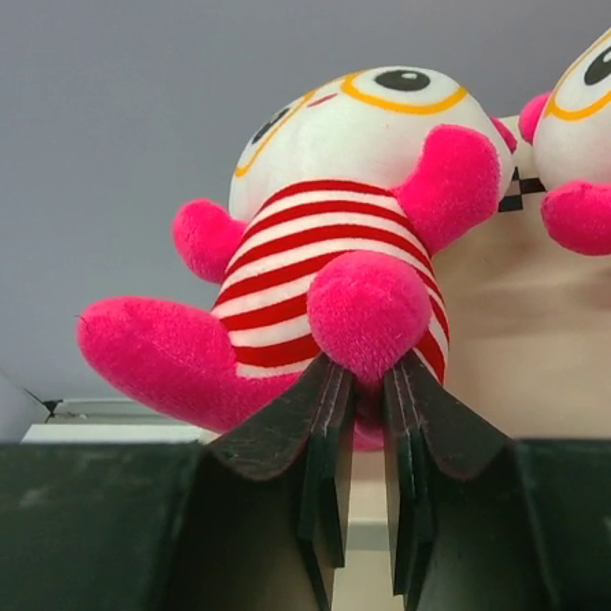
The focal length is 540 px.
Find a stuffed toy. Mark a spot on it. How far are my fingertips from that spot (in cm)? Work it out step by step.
Where the fingertips would meet: at (359, 348), depth ≈ 14.9 cm
Stuffed toy: at (387, 162), depth ≈ 19.0 cm
Ahead = object depth − fingertip depth = 19.0 − 14.9 = 4.1 cm
Right of the fingertips ≈ 0.9 cm
Down from the fingertips ≈ -6.0 cm
Distance = √(ahead² + right² + down²) = √(4.1² + 0.9² + (-6.0)²) = 7.3 cm
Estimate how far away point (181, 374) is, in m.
0.153
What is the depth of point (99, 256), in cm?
62.2
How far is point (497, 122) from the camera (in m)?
0.228
